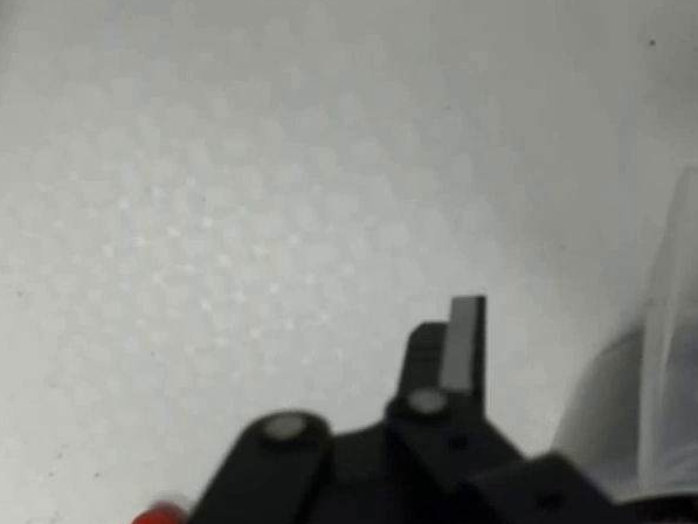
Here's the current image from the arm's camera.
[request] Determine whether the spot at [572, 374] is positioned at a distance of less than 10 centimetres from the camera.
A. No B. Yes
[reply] A.
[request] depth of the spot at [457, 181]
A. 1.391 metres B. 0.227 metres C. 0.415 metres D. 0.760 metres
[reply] B.
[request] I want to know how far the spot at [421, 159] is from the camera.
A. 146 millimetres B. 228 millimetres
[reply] B.
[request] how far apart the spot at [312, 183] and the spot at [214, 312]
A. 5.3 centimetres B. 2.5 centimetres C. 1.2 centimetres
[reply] A.
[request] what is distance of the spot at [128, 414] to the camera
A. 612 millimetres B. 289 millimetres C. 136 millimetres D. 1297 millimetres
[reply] B.
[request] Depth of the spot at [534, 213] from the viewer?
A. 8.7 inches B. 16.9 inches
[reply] A.
